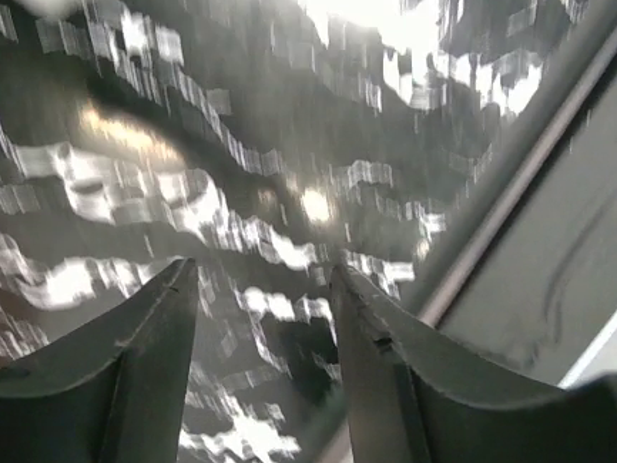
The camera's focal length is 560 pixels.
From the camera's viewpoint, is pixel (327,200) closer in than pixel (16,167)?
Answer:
no
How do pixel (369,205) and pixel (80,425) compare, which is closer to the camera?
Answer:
Checking pixel (369,205) against pixel (80,425), the one with less depth is pixel (80,425).
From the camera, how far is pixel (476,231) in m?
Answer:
In this image, the depth of pixel (476,231) is roughly 0.336 m.
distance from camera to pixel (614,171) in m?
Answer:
The depth of pixel (614,171) is 0.339 m.
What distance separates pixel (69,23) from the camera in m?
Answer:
Relative to the camera, pixel (69,23) sits at a depth of 0.221 m.
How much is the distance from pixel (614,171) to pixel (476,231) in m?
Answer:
The distance separating pixel (614,171) and pixel (476,231) is roughly 0.090 m.
